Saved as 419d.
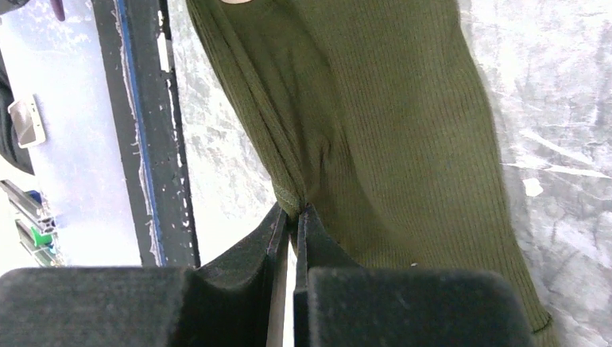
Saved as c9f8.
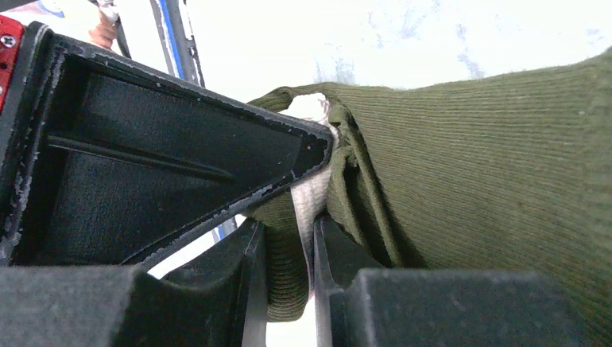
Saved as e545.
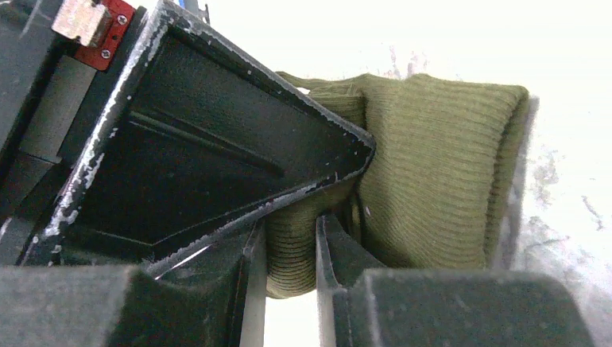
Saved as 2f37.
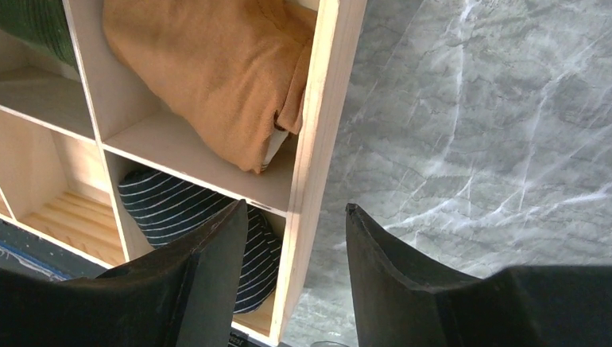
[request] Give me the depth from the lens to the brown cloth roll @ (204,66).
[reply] 135 mm
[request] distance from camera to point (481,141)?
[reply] 159 mm
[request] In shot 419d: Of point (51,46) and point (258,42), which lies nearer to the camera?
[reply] point (258,42)
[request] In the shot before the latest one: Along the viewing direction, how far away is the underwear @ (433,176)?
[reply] 99 mm
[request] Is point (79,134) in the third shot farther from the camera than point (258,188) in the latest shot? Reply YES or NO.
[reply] NO
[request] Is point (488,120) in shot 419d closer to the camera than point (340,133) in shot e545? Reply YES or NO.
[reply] NO
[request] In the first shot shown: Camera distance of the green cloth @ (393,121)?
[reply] 157 mm
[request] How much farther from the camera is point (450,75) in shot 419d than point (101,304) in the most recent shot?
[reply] 94 mm
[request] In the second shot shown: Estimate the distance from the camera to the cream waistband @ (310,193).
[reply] 124 mm
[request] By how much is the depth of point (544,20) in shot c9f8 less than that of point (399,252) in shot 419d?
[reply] 105 mm
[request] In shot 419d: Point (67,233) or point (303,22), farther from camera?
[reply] point (67,233)
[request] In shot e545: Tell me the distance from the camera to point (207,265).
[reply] 81 mm
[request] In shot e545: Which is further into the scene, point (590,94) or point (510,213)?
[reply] point (510,213)
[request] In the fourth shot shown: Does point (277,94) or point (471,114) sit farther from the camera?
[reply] point (471,114)
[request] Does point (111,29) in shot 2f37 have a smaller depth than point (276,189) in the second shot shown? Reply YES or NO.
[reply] NO
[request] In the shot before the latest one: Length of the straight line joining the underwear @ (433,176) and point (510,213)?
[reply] 21 mm
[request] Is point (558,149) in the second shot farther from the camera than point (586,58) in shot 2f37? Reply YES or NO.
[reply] NO
